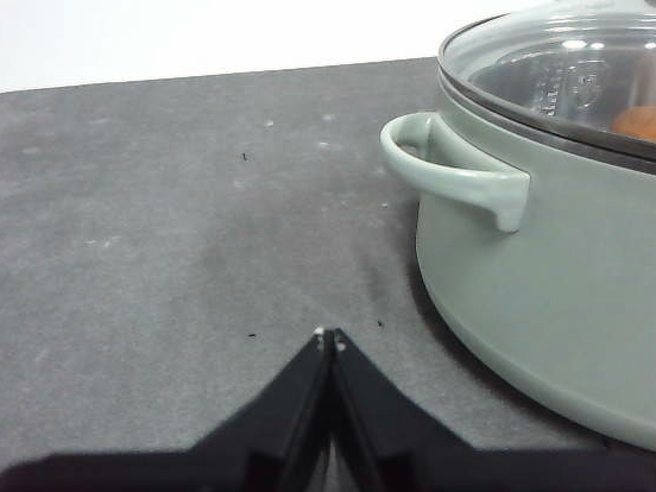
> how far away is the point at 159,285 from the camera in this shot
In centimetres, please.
35.0
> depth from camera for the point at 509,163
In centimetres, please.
20.1
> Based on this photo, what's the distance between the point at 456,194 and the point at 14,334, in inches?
10.6
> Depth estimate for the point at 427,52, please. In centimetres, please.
77.3
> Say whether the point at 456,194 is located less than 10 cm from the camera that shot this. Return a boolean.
false
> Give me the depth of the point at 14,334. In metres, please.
0.317
